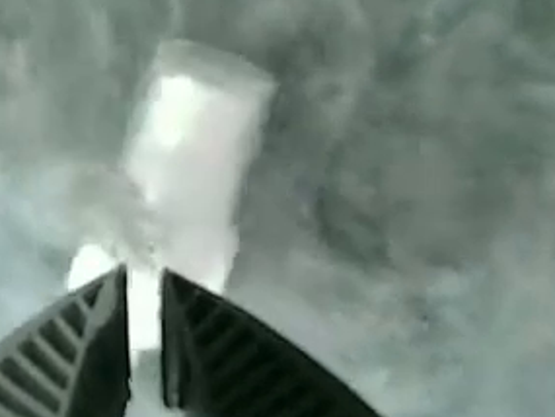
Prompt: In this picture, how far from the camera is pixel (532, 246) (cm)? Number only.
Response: 14.8

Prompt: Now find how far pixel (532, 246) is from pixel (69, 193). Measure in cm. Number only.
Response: 7.7

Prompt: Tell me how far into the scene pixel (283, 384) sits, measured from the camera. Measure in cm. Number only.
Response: 10.6

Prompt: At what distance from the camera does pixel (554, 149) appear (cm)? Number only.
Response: 14.2

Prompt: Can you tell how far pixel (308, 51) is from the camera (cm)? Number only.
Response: 13.7

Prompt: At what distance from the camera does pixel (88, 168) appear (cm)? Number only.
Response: 14.3

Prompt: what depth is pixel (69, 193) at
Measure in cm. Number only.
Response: 14.5

